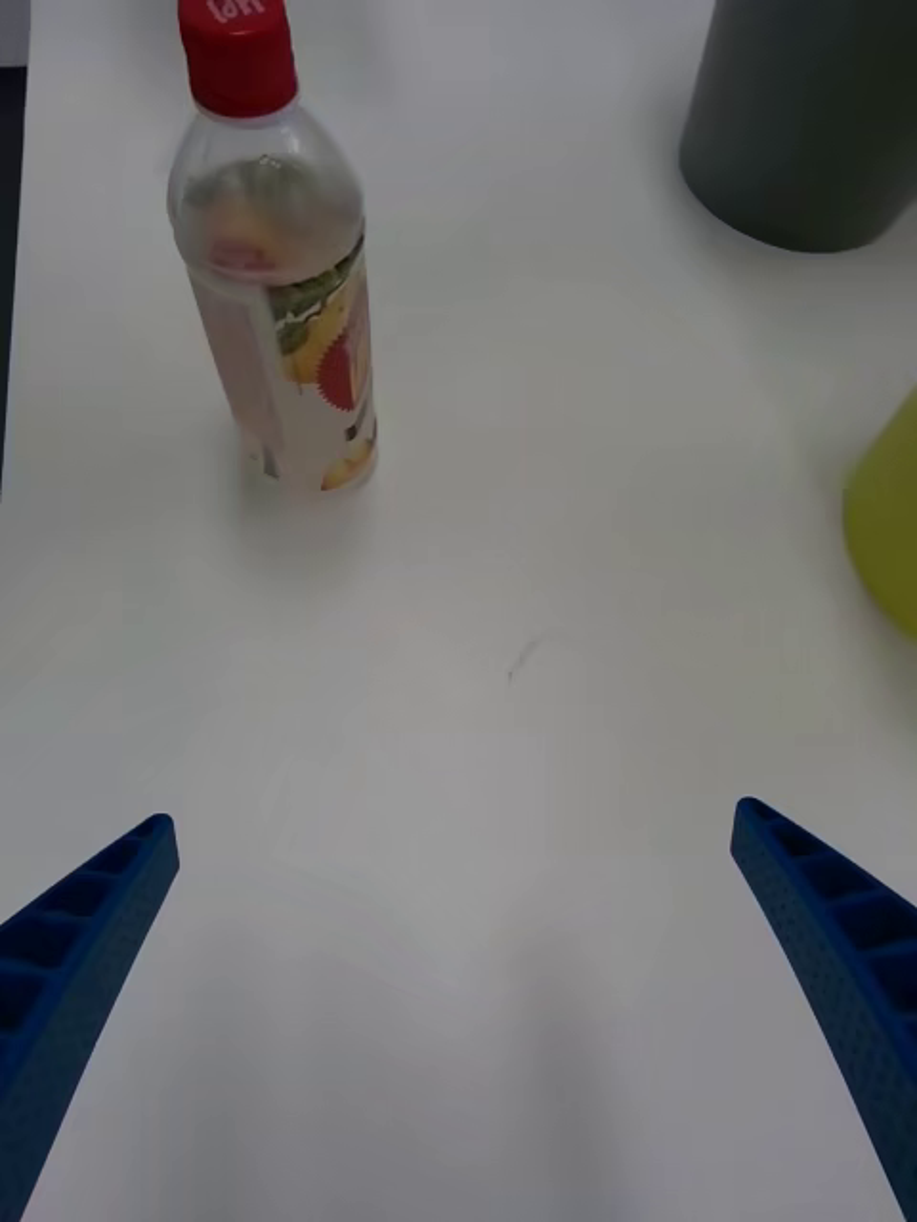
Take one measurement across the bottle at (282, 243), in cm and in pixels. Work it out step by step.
Physical span ≈ 6.3 cm
Edge pixels: (179, 250), (364, 239)
Span in the image = √((364 − 179)² + (250 − 239)²) = 185 px
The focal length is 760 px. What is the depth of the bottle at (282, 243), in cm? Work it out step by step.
Depth = focal length × physical span / span in the image = 760 × 6.3 / 185 = 25.9 cm
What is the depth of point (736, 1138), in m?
0.279
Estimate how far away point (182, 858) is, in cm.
30.3
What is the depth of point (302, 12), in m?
0.544
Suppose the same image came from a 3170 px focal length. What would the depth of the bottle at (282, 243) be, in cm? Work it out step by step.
Depth = focal length × physical span / span in the image = 3170 × 6.3 / 185 = 108.0 cm
